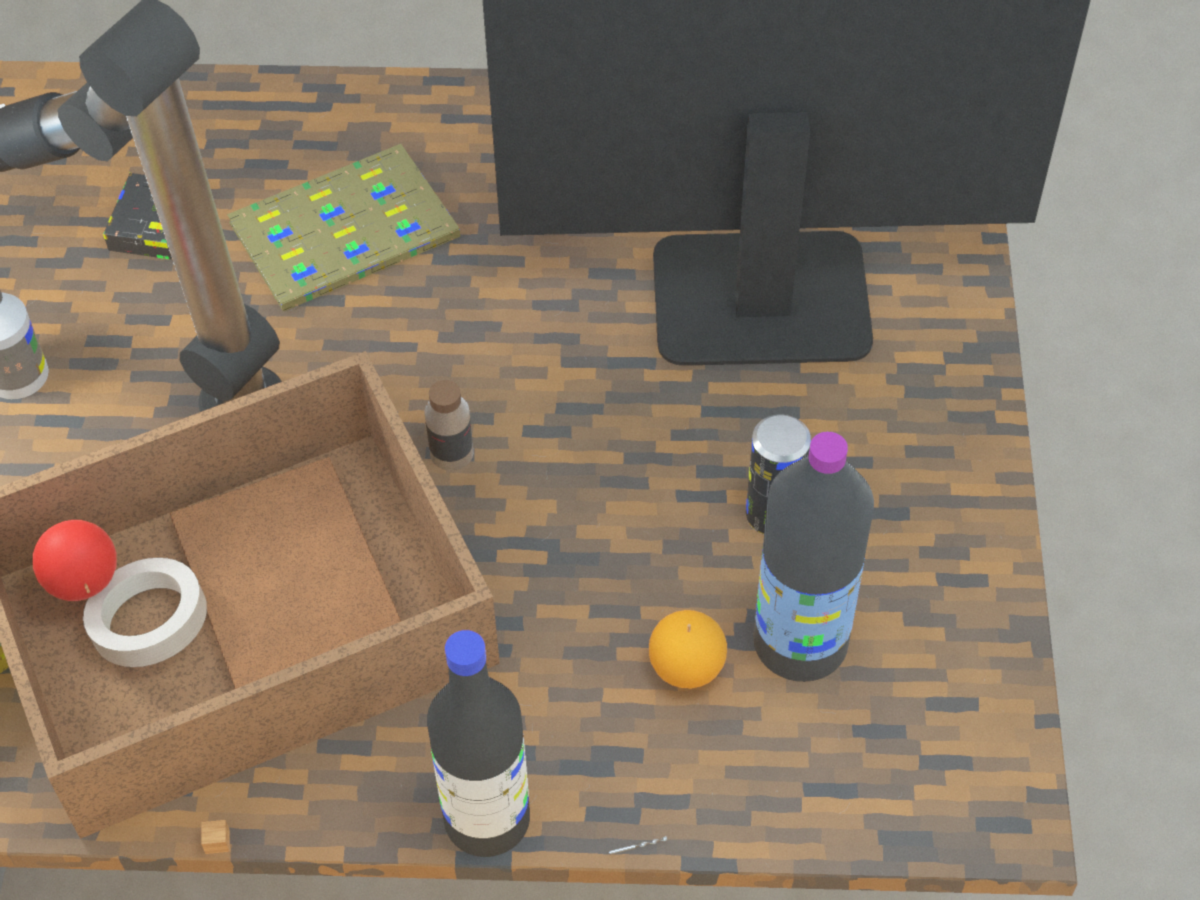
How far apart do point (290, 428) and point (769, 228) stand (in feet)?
1.64

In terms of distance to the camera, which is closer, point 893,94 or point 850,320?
point 893,94

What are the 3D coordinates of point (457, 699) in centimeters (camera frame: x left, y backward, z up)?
(11.0, -157.3, -19.3)

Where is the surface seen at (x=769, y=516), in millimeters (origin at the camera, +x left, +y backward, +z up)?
(-141, -1688, -55)

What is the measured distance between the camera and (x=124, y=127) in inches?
72.31

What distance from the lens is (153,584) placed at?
6.207 ft

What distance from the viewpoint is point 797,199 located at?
6.355 feet

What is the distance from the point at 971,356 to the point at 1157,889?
1.02 metres

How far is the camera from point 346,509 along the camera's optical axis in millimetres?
1936

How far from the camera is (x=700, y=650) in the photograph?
180.3 cm

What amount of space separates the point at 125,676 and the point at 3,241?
22.22 inches

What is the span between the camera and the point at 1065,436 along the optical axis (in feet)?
10.35

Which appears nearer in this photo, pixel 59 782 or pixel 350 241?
pixel 59 782

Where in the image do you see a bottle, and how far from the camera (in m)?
(448, 426), 1.931 m

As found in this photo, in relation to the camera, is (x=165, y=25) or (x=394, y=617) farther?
(x=394, y=617)

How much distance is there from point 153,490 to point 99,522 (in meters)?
0.06

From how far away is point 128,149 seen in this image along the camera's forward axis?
223.9 centimetres

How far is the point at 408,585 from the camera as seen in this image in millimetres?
1911
